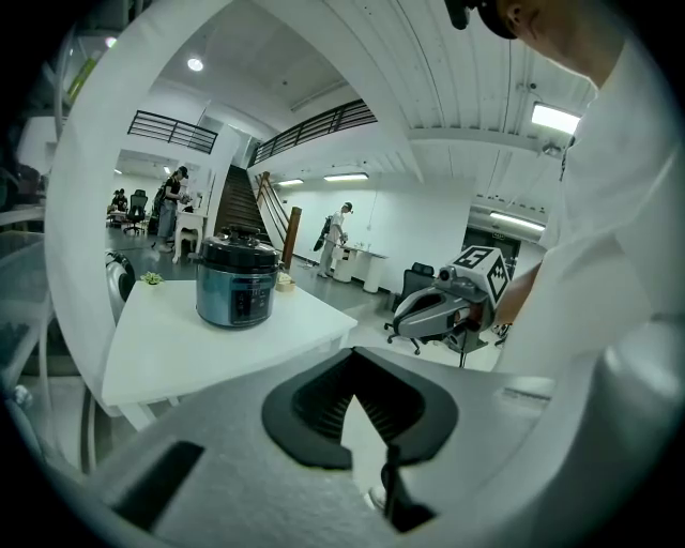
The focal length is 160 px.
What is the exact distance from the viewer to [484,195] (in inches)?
104.71

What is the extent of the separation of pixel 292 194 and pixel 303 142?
2248 mm

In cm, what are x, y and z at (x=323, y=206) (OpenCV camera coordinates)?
(-66.0, -182.9, 429.5)

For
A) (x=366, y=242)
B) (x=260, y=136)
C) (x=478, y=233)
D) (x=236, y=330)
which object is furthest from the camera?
(x=260, y=136)

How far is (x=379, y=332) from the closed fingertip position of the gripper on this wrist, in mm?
2299

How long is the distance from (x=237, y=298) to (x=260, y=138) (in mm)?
7664

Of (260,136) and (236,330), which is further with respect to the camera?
(260,136)

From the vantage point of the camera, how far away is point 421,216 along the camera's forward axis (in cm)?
293.3

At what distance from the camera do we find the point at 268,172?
4104 mm

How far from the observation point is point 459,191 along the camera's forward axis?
8.199 ft

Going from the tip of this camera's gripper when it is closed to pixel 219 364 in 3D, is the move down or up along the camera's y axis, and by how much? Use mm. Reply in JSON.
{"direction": "down", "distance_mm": 157}

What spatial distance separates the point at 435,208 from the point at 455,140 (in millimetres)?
1452

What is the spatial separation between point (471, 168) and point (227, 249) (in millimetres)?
3378

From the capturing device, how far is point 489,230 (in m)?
3.570

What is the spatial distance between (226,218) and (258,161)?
4.337 meters

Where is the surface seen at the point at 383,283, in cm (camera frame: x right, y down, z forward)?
(77.1, 24.8, 338.1)

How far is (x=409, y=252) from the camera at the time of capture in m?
3.085

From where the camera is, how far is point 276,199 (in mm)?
3681

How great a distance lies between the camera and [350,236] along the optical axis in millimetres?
3831

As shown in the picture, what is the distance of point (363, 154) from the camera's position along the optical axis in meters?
2.768

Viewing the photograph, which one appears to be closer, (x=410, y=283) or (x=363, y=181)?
(x=410, y=283)

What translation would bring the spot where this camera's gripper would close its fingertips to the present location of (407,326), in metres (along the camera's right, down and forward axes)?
(0.068, 0.017, 0.082)

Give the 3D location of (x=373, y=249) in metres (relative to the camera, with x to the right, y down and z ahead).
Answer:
(0.564, -0.477, 3.517)

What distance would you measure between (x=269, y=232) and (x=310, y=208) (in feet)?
4.669

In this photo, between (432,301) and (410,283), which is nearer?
(432,301)

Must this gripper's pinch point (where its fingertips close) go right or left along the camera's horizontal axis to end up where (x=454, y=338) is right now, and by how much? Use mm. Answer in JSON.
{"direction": "right", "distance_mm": 162}

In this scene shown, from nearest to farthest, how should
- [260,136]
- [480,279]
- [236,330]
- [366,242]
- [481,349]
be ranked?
[480,279], [236,330], [481,349], [366,242], [260,136]
